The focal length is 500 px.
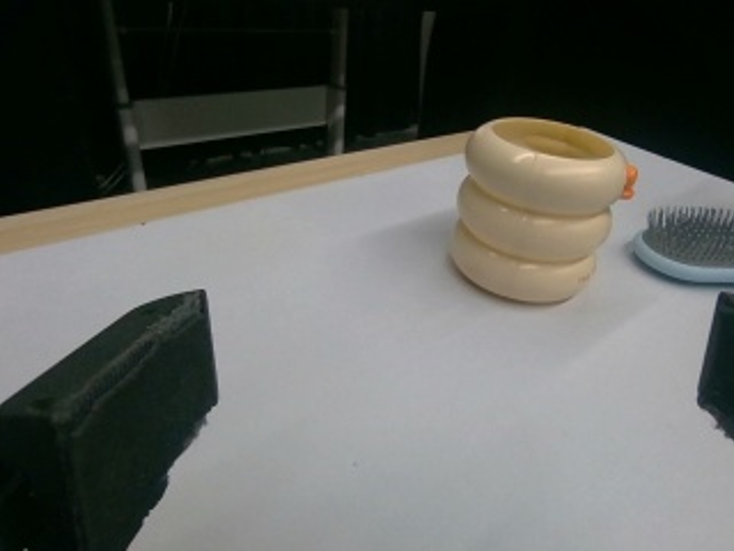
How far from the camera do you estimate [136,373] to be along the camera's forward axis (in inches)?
2.69

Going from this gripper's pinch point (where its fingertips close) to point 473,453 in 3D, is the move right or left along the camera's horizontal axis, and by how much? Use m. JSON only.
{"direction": "right", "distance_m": 0.029}

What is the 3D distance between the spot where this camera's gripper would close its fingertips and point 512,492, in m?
0.136

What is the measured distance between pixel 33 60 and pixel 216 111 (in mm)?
564

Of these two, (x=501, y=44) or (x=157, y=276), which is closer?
(x=157, y=276)

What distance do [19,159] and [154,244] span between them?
1.136m

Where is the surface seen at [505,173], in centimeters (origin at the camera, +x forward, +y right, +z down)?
(28.3, 8.1, -5.9)

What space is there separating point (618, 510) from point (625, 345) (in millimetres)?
121

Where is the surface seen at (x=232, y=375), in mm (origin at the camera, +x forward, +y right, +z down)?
(256, -66, 50)

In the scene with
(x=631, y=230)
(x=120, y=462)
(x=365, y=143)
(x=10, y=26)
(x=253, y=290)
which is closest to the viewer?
(x=120, y=462)

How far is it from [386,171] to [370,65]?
6.514 ft

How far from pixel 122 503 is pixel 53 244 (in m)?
0.331

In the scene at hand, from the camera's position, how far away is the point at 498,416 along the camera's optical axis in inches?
9.59

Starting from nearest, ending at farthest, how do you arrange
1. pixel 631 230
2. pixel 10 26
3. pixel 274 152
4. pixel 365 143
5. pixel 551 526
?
pixel 551 526 → pixel 631 230 → pixel 10 26 → pixel 274 152 → pixel 365 143

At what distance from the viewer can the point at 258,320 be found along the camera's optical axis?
29.4cm

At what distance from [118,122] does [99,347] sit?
1.634 meters

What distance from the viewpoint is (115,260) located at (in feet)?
1.092

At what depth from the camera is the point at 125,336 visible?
0.239 feet

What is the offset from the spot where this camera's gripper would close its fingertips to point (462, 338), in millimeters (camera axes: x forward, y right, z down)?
(180, 37, 30)

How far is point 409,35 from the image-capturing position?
7.592 feet

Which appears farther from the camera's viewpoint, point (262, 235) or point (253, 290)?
point (262, 235)

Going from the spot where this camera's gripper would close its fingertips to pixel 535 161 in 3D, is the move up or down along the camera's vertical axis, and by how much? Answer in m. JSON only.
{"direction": "up", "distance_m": 0.072}

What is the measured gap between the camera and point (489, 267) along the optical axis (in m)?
0.315

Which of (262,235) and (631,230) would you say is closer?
(262,235)

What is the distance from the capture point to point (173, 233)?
1.204 ft

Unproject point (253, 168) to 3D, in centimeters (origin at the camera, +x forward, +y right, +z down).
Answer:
(206.1, -45.1, -43.1)

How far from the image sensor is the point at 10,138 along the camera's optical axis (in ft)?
3.957
